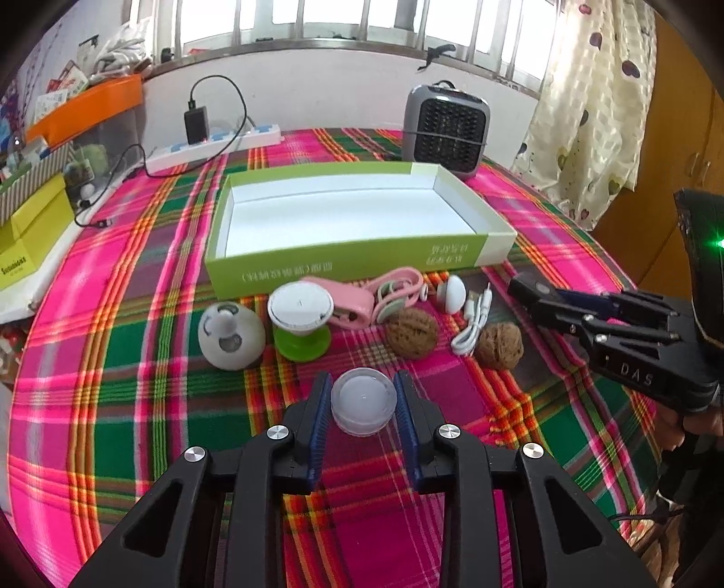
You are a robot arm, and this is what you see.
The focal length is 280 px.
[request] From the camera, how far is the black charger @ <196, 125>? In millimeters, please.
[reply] 339
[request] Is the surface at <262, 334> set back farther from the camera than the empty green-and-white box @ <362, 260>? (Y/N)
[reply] N
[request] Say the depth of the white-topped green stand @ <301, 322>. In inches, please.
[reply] 5
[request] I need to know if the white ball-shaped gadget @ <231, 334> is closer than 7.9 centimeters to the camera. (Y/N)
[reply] N
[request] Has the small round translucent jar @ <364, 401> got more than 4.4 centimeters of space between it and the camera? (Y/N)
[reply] Y
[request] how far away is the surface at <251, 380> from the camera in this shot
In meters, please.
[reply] 0.14
